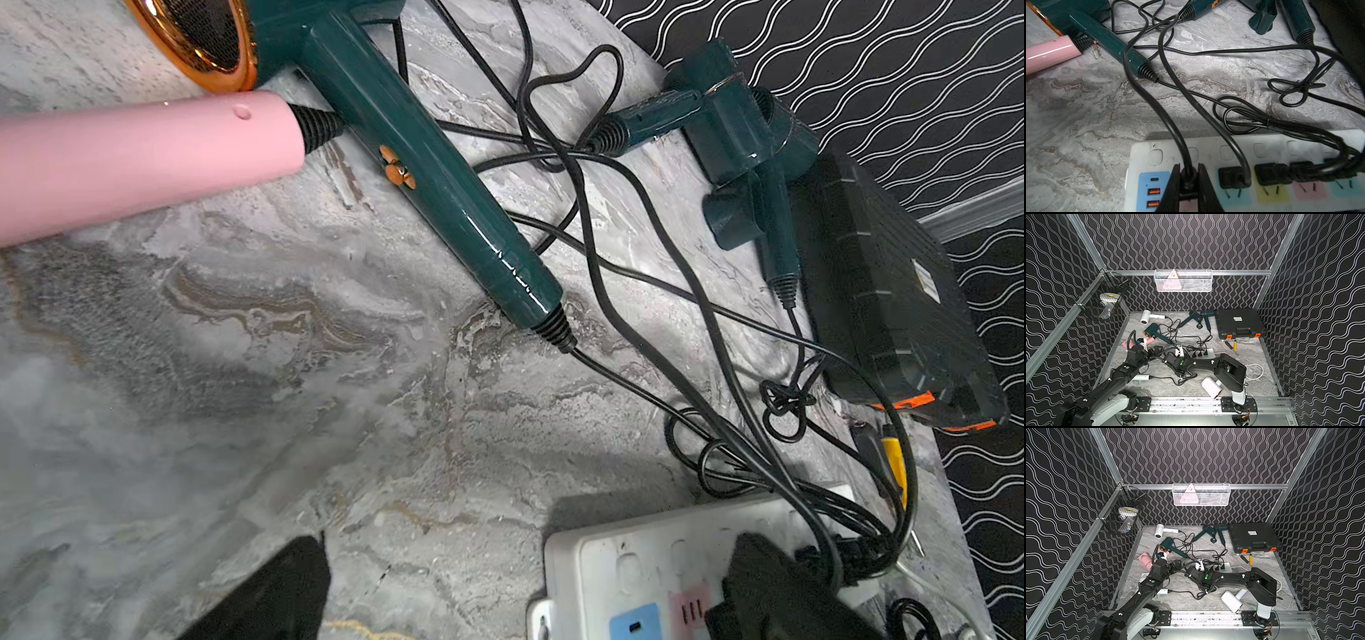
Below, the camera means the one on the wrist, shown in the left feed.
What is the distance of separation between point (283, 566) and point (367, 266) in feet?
0.49

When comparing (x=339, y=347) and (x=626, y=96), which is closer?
(x=339, y=347)

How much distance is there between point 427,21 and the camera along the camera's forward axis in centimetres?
28.9

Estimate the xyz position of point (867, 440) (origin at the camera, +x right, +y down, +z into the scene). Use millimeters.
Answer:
(370, 118, 429)

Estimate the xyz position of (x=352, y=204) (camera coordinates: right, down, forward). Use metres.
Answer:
(-0.079, -0.055, 0.221)

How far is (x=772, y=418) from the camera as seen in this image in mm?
366

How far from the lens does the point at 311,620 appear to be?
0.305 feet

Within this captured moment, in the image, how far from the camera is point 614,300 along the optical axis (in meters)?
0.30

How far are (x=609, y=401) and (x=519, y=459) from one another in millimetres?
77

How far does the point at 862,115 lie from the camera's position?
54.3cm

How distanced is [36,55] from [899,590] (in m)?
0.69

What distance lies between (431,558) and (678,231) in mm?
315

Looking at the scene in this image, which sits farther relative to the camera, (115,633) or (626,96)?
(626,96)

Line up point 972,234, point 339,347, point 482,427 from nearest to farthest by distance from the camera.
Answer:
point 339,347, point 482,427, point 972,234

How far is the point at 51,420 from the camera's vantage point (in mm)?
144

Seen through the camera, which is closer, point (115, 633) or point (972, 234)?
point (115, 633)

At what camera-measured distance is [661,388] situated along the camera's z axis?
0.30 m

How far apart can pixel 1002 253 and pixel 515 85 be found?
2.633 feet

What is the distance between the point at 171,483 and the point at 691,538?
9.37 inches

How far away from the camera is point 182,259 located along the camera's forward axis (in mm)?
176

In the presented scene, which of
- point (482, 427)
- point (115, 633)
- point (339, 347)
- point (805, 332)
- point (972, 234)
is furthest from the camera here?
point (972, 234)

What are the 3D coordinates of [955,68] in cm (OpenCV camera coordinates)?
(52.5, -27.8, 48.1)

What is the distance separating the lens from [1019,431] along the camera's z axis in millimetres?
550
